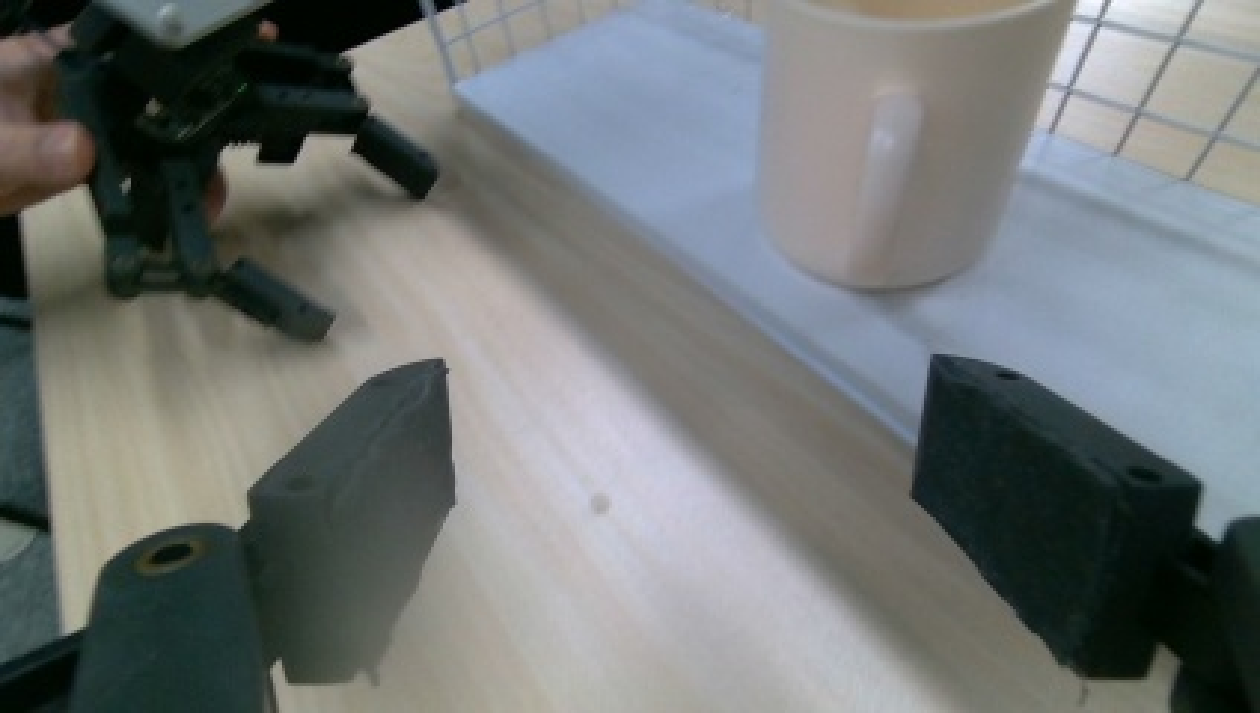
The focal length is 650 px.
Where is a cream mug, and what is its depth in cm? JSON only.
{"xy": [904, 81], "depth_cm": 16.5}
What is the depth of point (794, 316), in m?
0.220
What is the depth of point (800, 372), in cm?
22.2
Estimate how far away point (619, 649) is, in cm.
17.1
